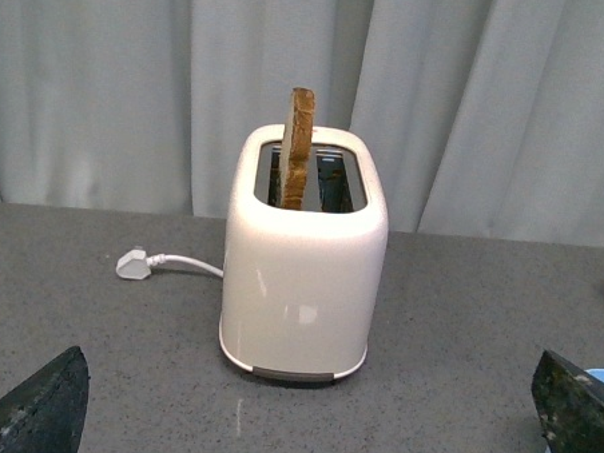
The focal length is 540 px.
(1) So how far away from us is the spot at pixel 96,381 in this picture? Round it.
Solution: Roughly 44 cm from the viewpoint.
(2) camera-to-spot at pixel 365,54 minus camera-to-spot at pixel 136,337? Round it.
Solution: Close to 11 cm.
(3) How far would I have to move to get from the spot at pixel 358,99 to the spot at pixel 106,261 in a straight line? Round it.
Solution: About 35 cm apart.
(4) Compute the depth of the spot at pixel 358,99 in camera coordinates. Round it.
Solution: Somewhere near 63 cm.
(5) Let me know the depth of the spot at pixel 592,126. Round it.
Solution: Looks like 67 cm.
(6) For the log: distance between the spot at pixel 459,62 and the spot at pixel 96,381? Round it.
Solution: That's roughly 51 cm.
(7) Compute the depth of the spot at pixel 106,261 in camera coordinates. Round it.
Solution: It's roughly 61 cm from the lens.
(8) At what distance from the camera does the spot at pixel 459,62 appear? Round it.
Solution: Estimated at 63 cm.
